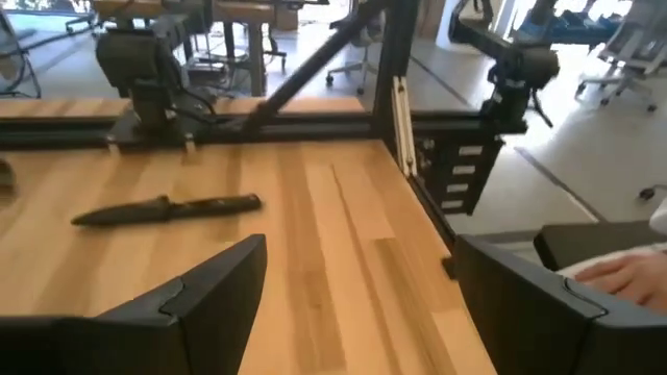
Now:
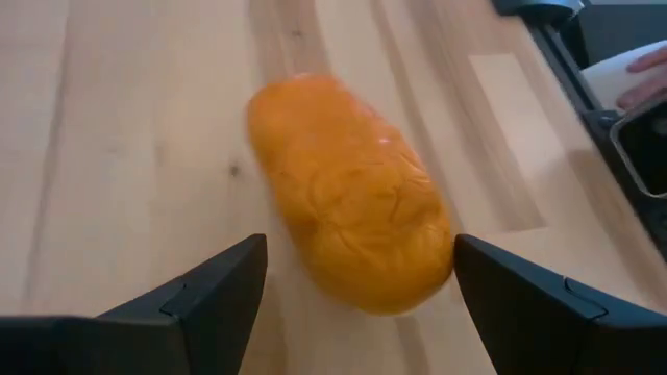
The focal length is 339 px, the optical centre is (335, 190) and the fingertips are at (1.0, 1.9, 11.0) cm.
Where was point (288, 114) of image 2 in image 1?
out of view
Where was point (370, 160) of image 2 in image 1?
out of view
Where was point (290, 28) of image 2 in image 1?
[314, 302]
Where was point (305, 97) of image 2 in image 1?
out of view
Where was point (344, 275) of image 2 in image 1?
out of view
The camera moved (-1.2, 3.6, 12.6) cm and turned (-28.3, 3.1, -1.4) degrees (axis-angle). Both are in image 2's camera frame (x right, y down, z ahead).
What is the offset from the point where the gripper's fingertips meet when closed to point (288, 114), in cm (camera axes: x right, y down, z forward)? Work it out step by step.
Match in image 1: out of view, so can't triangulate
Estimated depth ≈ 10.6 cm
Right of the camera = (x - centre x) × depth / focal length = (288 - 335) × 10.6 / 339 = -1.5 cm
Down from the camera = (y - centre y) × depth / focal length = (114 - 190) × 10.6 / 339 = -2.4 cm
From the fingertips = (right, down, depth) - fingertips = (-1.5, -2.4, 10.6) - (1.0, 1.9, 11.0) = (-2.5, -4.3, -0.4) cm
If I closed now, would that point be between the fingertips? no
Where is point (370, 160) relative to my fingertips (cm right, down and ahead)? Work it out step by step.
Match in image 1: out of view, so can't triangulate
Estimated depth ≈ 9.6 cm
Right of the camera = (x - centre x) × depth / focal length = (370 - 335) × 9.6 / 339 = 1.0 cm
Down from the camera = (y - centre y) × depth / focal length = (160 - 190) × 9.6 / 339 = -0.8 cm
From the fingertips = (right, down, depth) - fingertips = (1.0, -0.8, 9.6) - (1.0, 1.9, 11.0) = (0.0, -2.7, -1.4) cm
If I closed now, would that point be between the fingertips? no
